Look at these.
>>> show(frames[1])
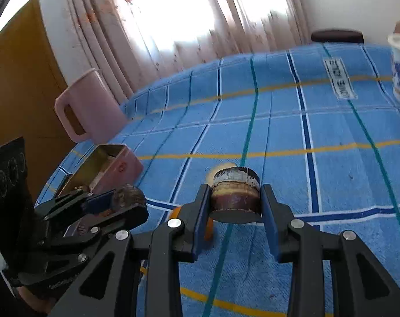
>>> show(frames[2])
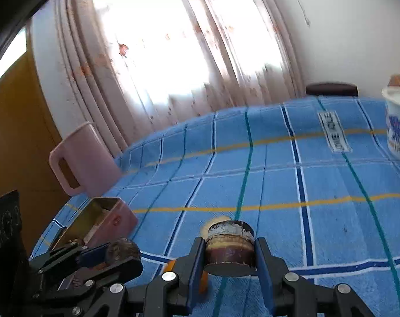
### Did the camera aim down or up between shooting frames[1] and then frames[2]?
up

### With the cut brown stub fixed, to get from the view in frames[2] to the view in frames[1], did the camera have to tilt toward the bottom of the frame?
yes

